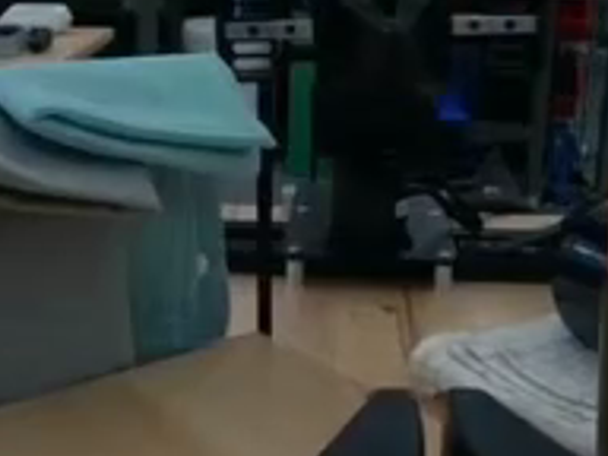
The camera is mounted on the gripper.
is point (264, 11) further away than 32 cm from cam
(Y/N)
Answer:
Y
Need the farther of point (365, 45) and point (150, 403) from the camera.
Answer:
point (365, 45)
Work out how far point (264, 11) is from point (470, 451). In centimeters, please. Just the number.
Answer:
53.3
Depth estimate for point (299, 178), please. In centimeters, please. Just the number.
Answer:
79.4
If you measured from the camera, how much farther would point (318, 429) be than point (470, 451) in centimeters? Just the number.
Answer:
35.4
